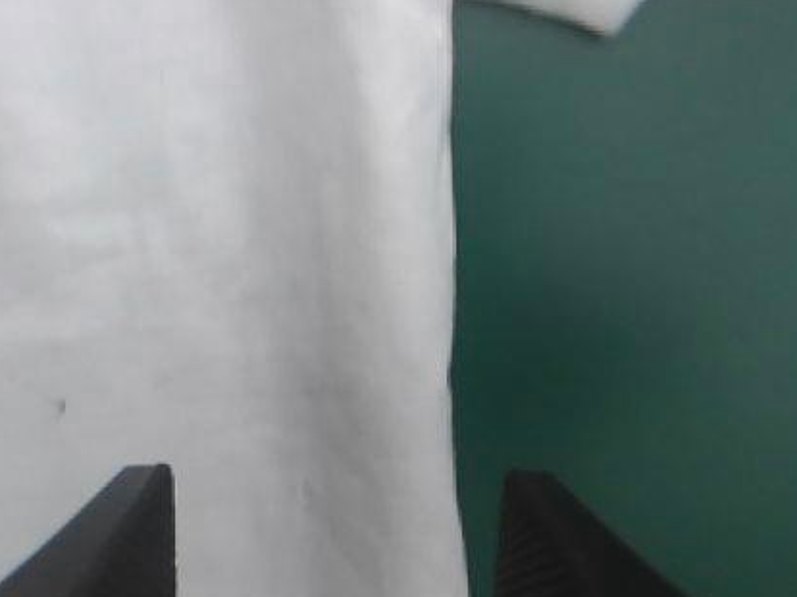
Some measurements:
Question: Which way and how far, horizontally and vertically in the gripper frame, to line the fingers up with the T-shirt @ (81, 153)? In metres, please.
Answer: 0.045 m to the left, 0.035 m up

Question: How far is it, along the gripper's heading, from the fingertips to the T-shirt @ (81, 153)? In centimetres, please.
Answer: 6.6 cm

